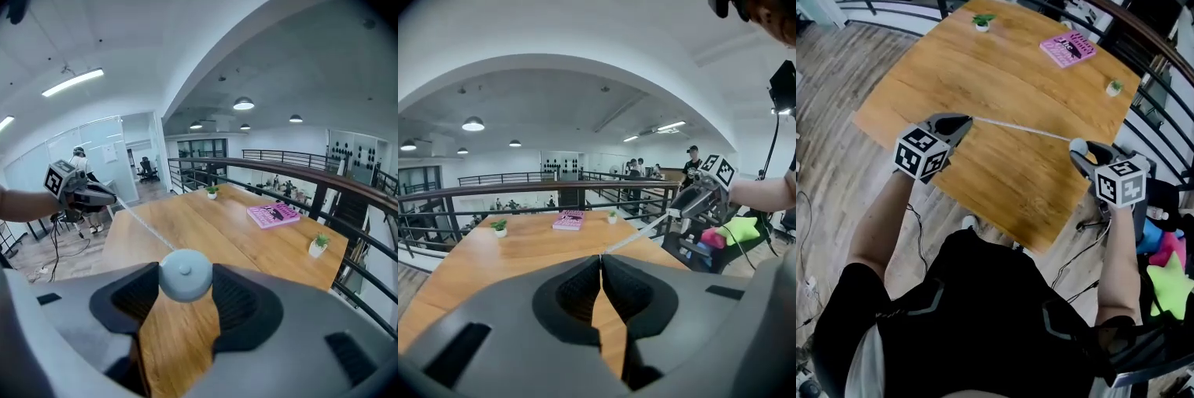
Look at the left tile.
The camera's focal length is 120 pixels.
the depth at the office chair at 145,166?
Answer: It's about 465.8cm away.
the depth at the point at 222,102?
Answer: It's about 435.8cm away.
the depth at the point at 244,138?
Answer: It's about 663.9cm away.
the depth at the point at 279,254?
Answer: It's about 36.1cm away.
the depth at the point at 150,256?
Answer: It's about 40.0cm away.
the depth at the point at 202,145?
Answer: It's about 612.3cm away.
